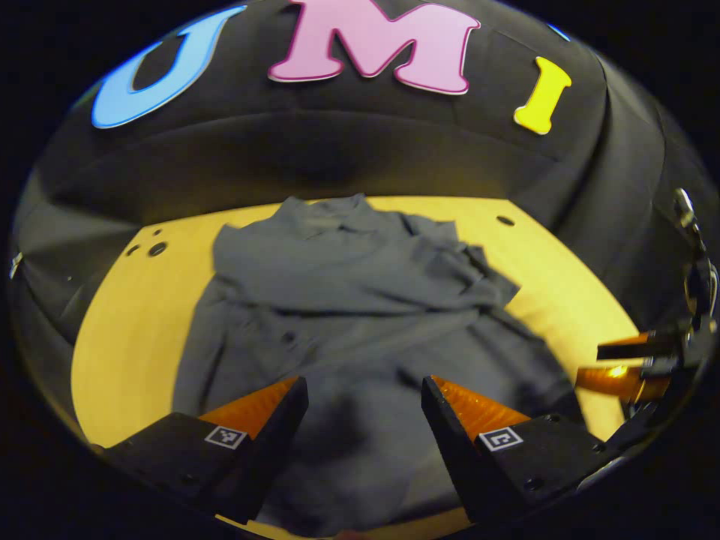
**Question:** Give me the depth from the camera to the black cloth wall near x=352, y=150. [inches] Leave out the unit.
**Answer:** 16.2

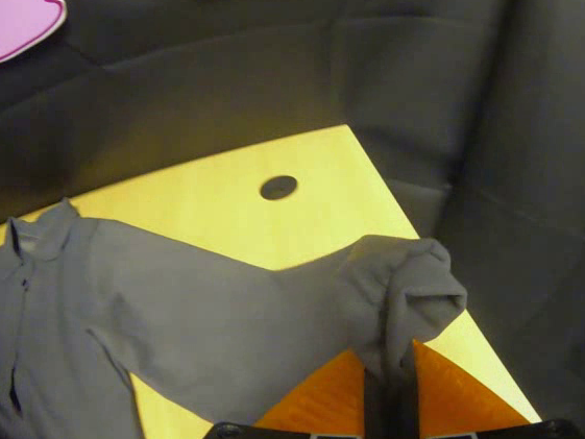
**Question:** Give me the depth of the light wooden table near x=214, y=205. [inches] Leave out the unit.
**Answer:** 18.0

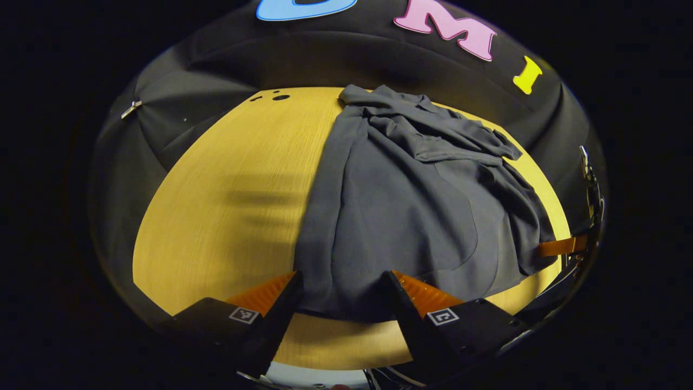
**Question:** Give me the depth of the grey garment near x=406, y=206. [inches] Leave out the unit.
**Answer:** 7.4

